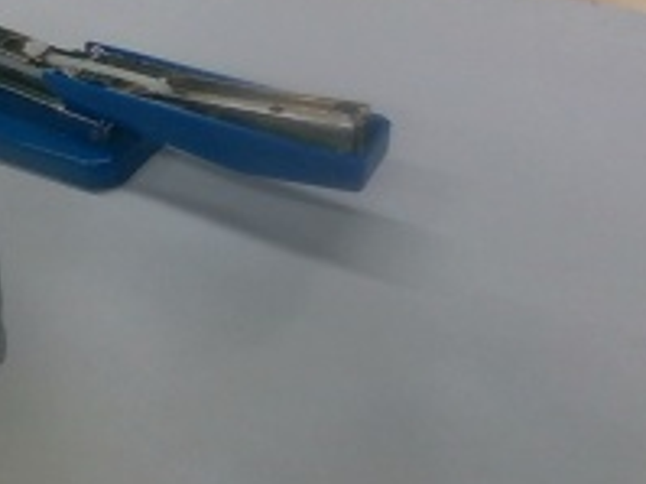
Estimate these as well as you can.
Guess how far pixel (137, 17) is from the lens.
The depth of pixel (137, 17) is 31.4cm.
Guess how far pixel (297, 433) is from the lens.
The depth of pixel (297, 433) is 17.1cm.
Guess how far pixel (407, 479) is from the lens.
The depth of pixel (407, 479) is 16.5cm.
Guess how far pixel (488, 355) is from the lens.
The depth of pixel (488, 355) is 19.0cm.
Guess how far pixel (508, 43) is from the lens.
The depth of pixel (508, 43) is 30.5cm.
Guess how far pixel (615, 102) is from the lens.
The depth of pixel (615, 102) is 27.6cm.
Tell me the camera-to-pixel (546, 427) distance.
From where the picture was taken, pixel (546, 427) is about 17.6cm away.
